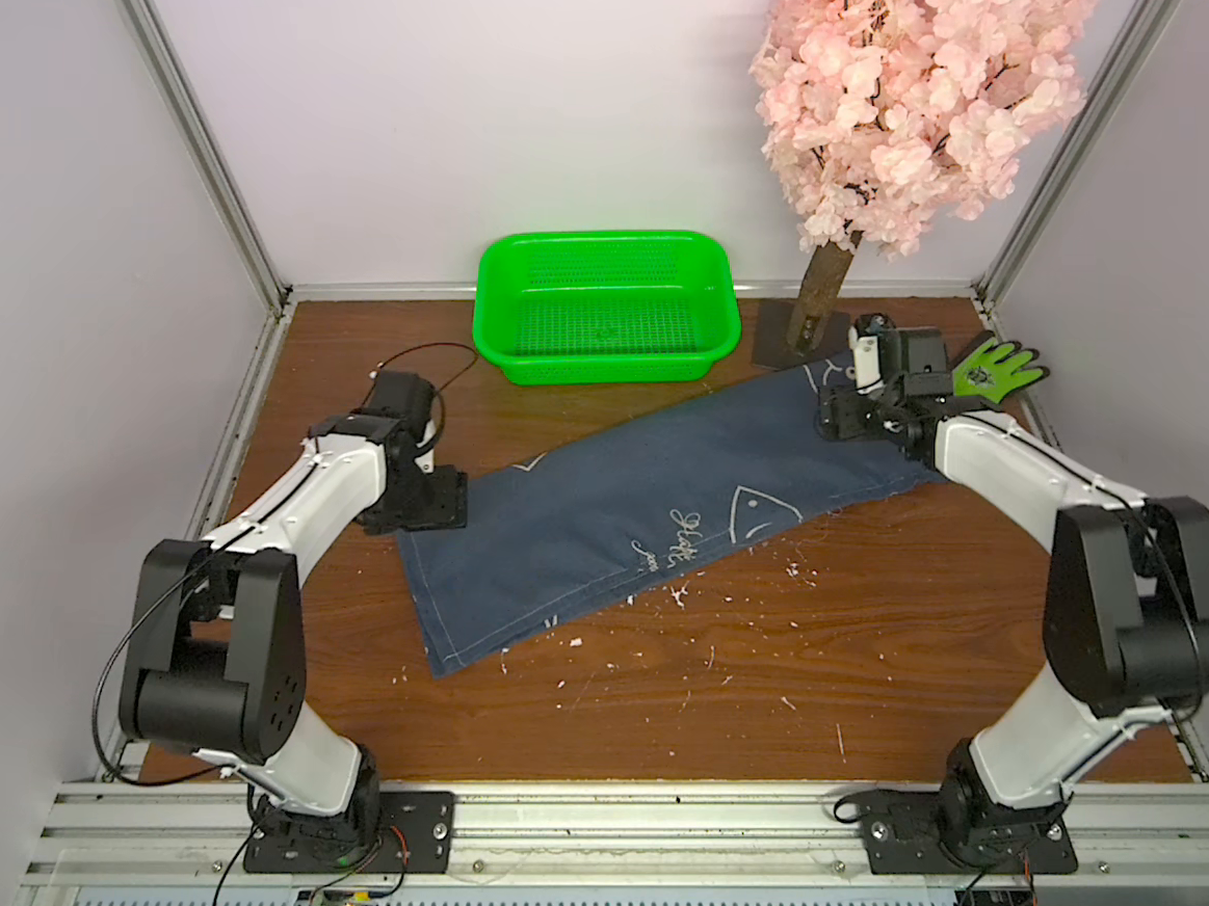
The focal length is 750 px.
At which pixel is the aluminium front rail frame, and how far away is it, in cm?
(566, 835), 76.1 cm
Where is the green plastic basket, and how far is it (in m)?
(563, 307), 1.211 m
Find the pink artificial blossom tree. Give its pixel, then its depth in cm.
(931, 4), 68.4 cm
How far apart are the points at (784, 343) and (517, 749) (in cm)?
67.2
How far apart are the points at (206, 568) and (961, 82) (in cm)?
73.8
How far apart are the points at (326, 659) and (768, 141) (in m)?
0.78
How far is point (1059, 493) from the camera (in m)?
0.53
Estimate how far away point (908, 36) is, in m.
0.72
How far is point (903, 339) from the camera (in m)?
0.74
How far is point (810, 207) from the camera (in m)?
0.90
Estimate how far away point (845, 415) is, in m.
0.88
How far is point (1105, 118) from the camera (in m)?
0.98
